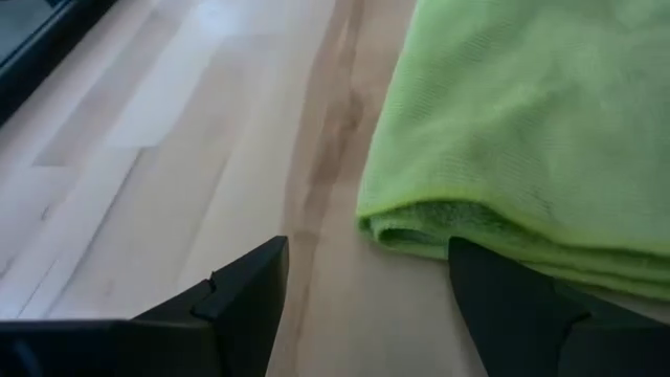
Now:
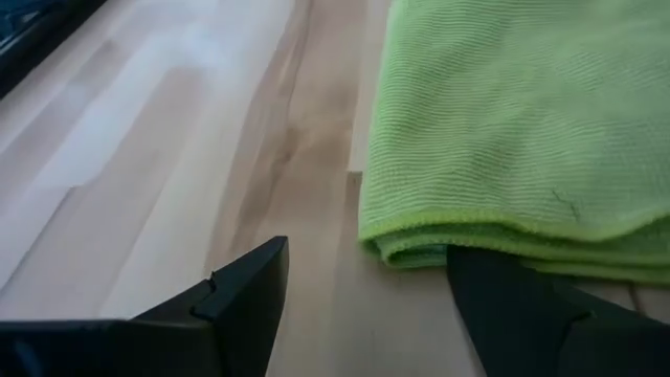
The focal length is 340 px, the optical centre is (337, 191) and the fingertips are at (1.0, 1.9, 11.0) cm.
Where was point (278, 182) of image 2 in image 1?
[346, 148]
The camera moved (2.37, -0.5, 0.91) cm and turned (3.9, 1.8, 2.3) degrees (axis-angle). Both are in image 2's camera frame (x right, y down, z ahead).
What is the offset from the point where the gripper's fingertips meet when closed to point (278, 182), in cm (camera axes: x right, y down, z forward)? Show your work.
Match in image 1: (346, 148)
Lens distortion: small
Without the rotation = (346, 148) rotated by (-3.9, -1.8, -2.3) degrees = (334, 171)
Shift in x = 334 - 278 = 56 px
Pixels from centre = 334 - 337 = -3 px
Depth = (focal length × move right - pixels from centre × move ahead) / shift = (340 × 2.37 - (-3) × 0.91) / 56 = (805.8 - (-2.73)) / 56 = 808.53 / 56 = 14.4 cm
Right of the camera = (x - centre x) × depth / focal length = (278 - 337) × 14.4 / 340 = -2.5 cm
Down from the camera = (y - centre y) × depth / focal length = (182 - 191) × 14.4 / 340 = -0.4 cm
From the fingertips = (right, down, depth) - fingertips = (-2.5, -0.4, 14.4) - (1.0, 1.9, 11.0) = (-3.5, -2.3, 3.4) cm
Between the fingers? no
